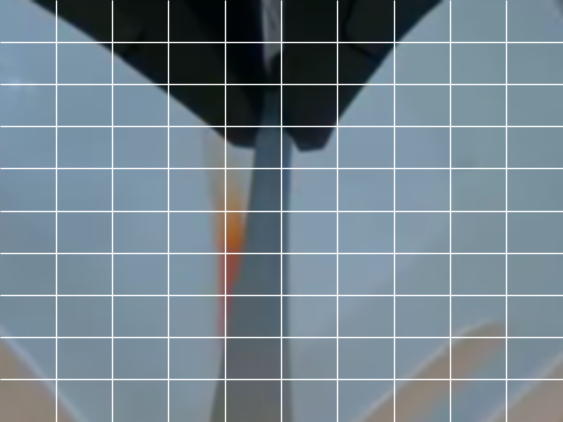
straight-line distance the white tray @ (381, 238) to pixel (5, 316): 0.117 m
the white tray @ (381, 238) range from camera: 0.233 m
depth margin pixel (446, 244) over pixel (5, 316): 0.033 m
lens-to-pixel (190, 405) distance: 0.223 m
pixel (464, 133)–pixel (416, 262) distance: 0.046 m
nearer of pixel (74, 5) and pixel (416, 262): Pixel (74, 5)
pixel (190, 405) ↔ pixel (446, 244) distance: 0.101 m
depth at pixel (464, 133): 0.236 m
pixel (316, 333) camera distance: 0.231 m
